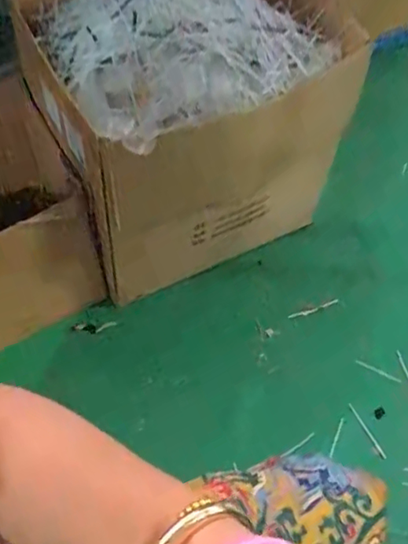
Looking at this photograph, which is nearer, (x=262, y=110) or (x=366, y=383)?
(x=262, y=110)

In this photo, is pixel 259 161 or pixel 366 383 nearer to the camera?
pixel 259 161

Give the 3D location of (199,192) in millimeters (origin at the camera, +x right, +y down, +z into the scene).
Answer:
(-9, -138, 1026)

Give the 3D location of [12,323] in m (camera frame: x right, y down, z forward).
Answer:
(-0.380, 0.102, 1.138)

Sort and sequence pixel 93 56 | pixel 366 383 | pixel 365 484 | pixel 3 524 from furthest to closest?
pixel 366 383 > pixel 93 56 > pixel 365 484 > pixel 3 524

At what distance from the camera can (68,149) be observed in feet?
3.385

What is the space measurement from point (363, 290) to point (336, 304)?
0.275 ft

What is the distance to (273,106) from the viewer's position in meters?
0.956

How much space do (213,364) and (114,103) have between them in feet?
1.716

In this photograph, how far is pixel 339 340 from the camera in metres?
1.186

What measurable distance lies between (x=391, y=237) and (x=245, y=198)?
51.6 centimetres

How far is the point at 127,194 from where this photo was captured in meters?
0.959

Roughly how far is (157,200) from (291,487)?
59.2cm

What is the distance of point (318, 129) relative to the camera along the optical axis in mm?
1061

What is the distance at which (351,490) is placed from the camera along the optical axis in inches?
21.30

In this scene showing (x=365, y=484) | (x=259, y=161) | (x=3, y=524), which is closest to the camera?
(x=3, y=524)

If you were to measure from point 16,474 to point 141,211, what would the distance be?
743 millimetres

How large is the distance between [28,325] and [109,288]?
0.589 feet

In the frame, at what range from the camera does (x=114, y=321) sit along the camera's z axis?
1160mm

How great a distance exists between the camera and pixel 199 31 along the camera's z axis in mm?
912

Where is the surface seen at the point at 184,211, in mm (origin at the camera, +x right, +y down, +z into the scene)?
(-36, -109, 1045)

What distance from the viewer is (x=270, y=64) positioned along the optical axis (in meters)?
0.939

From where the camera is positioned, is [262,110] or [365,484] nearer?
[365,484]
